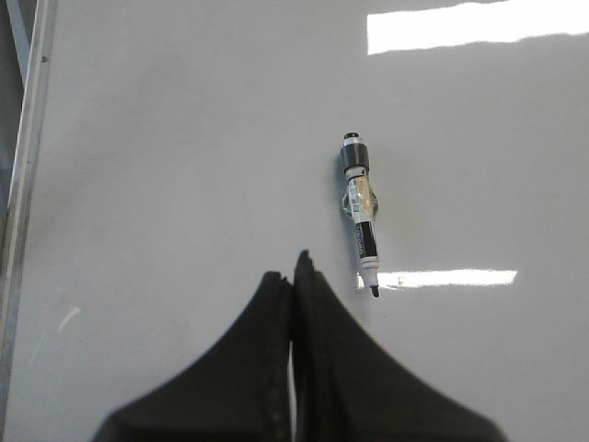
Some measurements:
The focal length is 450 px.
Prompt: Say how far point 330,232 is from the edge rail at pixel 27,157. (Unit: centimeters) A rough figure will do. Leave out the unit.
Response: 28

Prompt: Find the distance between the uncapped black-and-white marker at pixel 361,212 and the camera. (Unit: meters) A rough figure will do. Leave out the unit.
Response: 0.36

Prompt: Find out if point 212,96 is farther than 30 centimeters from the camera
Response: yes

